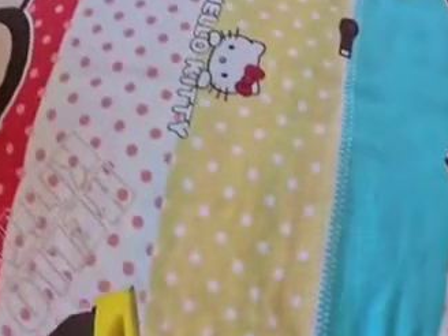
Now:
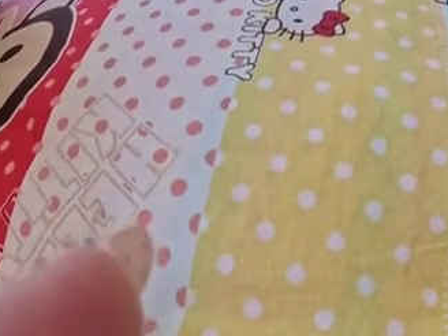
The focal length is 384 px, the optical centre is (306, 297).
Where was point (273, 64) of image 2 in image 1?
[203, 124]
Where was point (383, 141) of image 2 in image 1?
[273, 198]
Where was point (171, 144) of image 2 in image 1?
[129, 185]
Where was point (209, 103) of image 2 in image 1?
[156, 155]
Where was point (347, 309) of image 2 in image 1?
[241, 310]
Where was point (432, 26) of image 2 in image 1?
[328, 86]
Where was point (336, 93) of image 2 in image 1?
[246, 157]
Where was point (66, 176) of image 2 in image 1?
[49, 201]
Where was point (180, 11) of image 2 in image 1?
[129, 47]
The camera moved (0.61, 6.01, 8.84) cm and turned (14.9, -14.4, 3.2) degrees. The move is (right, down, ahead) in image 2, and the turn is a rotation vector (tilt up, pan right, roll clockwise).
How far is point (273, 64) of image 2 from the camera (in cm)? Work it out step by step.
In image 1: (203, 124)
Lens distortion: too large to triangulate
Depth ≈ 15.3 cm
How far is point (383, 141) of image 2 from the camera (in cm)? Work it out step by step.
In image 1: (273, 198)
Lens distortion: too large to triangulate
Depth ≈ 14.0 cm
